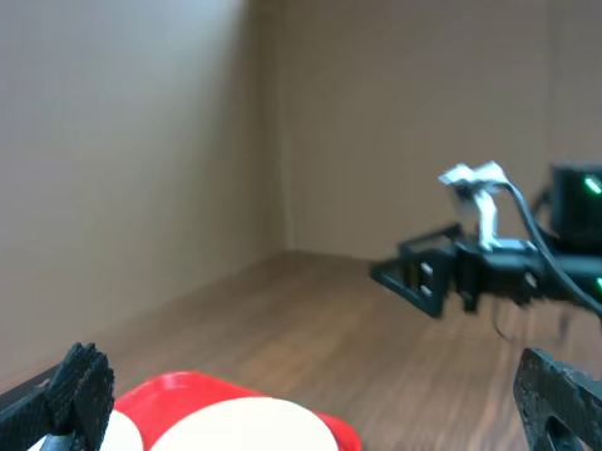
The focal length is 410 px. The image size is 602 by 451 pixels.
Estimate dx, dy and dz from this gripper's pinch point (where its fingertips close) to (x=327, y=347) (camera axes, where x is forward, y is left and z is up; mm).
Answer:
(533, -40, -155)

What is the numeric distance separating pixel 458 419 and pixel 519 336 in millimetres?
250

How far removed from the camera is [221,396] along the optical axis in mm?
514

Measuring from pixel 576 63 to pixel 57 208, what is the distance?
3.071 feet

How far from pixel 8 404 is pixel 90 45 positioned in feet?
2.336

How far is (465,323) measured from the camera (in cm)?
68.8

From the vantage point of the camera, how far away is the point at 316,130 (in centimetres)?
102.4

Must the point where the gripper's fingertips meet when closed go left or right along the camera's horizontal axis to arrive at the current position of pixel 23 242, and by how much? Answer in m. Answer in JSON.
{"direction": "left", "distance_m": 0.400}

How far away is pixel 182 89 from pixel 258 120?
24.4 cm

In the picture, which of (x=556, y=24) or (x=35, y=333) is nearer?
(x=35, y=333)

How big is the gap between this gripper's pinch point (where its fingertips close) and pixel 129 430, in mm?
415

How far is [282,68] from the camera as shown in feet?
3.353

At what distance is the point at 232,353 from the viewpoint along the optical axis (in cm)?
62.2

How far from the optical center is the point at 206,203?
34.99 inches

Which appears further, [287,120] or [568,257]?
[287,120]

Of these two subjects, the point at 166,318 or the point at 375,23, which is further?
the point at 375,23

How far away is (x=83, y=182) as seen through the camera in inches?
25.87

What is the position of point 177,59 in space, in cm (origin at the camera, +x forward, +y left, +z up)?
(78.5, 23.6, 31.8)

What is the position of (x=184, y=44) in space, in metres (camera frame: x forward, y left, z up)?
(0.795, 0.225, 0.352)

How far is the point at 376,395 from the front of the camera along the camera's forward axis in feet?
1.666

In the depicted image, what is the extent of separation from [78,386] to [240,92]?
92.7 centimetres

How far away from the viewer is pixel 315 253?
3.692 ft

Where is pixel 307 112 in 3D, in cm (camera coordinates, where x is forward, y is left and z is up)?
(102.2, -1.8, 28.4)

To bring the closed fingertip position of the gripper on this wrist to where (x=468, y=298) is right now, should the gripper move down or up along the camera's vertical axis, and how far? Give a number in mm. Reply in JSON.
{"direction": "down", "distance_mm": 32}

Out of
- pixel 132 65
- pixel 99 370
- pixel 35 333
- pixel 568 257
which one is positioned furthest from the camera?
pixel 132 65

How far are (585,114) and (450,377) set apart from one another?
0.580m

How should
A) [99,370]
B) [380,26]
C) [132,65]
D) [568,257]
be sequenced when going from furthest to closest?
[380,26], [132,65], [568,257], [99,370]
